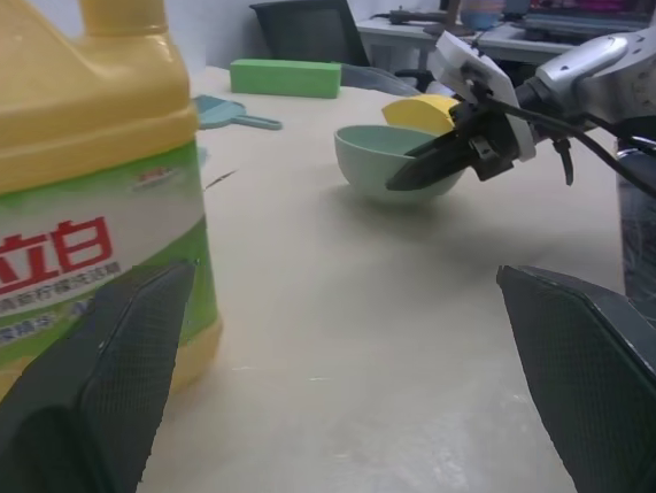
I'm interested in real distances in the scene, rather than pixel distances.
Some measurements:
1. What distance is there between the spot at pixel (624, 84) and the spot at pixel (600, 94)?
About 1.6 cm.
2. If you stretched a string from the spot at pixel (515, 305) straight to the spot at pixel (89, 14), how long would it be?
About 16.6 cm.
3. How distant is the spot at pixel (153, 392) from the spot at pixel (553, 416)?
About 7.1 cm.
